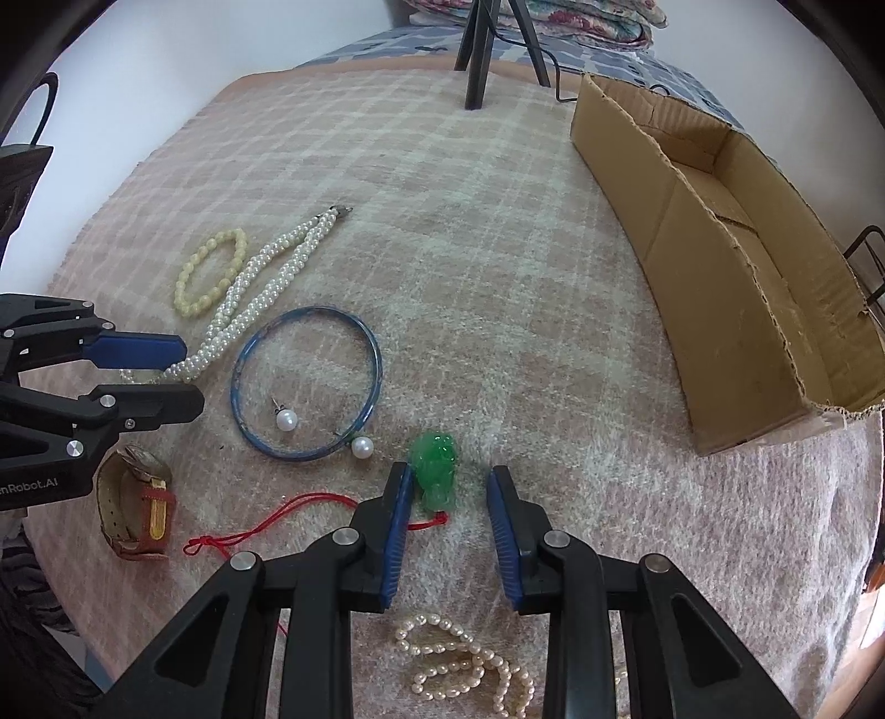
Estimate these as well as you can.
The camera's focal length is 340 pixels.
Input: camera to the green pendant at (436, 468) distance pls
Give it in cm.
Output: The green pendant at (436, 468) sits about 11.3cm away.
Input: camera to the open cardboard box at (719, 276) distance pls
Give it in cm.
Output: The open cardboard box at (719, 276) sits about 8.7cm away.
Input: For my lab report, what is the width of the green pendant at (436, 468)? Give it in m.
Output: roughly 0.015m
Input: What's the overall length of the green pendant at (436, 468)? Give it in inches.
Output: close to 1.2in
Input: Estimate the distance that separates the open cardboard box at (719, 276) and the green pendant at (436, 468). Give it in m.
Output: Estimated: 0.123m.
